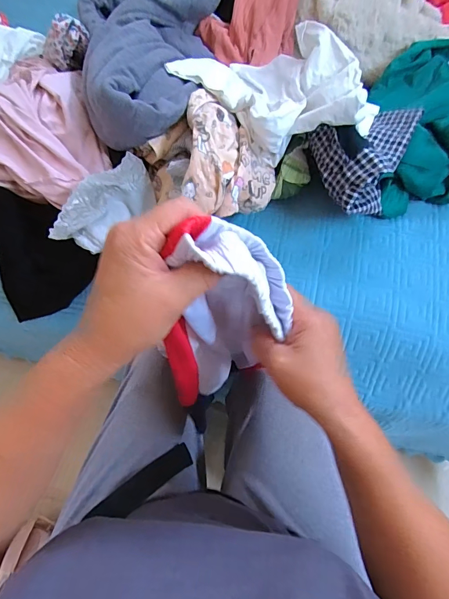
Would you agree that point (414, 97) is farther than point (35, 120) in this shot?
Yes

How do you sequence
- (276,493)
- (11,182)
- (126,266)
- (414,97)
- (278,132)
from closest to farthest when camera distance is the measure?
(126,266), (276,493), (278,132), (11,182), (414,97)

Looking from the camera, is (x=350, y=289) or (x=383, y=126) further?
(x=383, y=126)

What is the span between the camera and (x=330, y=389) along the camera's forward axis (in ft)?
1.014

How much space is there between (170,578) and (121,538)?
5.2 cm

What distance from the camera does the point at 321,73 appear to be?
23.79 inches

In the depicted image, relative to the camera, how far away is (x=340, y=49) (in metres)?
0.599

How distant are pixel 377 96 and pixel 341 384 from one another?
720 mm

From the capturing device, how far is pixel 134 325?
0.238 meters

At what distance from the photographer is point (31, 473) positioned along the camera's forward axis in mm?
290

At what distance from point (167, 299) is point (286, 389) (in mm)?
138

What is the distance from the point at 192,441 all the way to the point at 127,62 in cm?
60.2

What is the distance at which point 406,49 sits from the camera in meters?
0.836

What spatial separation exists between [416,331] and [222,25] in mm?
755

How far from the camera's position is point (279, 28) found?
79.6cm

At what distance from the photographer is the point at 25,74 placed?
2.148ft

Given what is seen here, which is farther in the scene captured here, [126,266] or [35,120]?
[35,120]

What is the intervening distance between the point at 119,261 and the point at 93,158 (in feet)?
1.662

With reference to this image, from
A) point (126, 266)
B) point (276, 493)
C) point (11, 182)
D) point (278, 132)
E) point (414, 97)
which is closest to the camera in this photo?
point (126, 266)

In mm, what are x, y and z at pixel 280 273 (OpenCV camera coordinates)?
(45, -21, 302)

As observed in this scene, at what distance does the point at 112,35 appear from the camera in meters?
0.660

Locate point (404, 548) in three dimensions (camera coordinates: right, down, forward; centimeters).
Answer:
(13.8, 19.1, 28.7)

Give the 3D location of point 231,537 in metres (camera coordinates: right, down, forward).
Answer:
(0.005, 0.191, 0.301)
